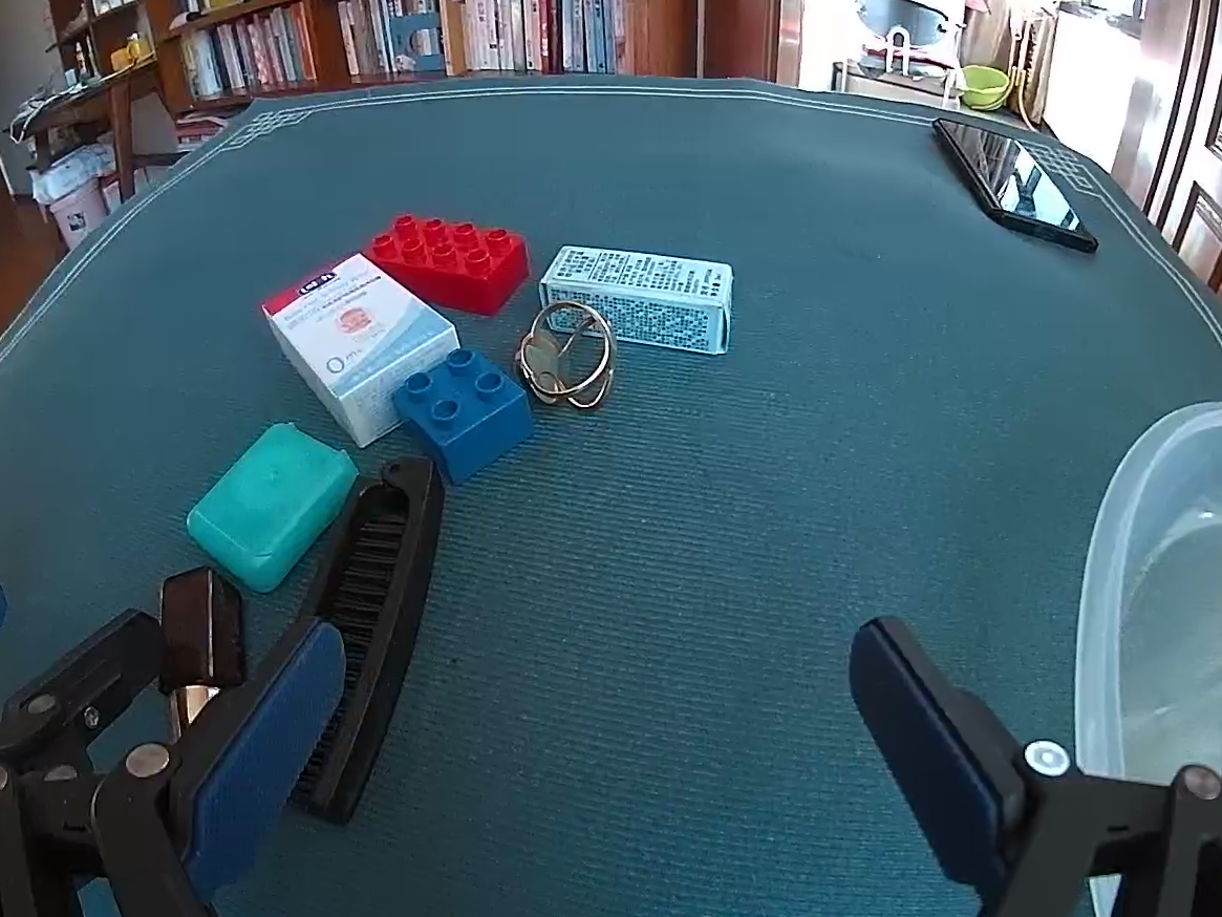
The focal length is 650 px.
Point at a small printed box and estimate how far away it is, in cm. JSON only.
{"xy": [640, 298], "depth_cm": 21.4}
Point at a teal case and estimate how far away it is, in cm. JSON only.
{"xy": [273, 503], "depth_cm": 17.0}
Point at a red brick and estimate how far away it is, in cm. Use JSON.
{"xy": [451, 261], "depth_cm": 24.1}
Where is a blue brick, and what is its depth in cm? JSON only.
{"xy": [467, 408], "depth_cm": 18.7}
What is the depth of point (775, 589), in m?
0.16
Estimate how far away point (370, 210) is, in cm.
32.0
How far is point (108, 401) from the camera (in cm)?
23.1
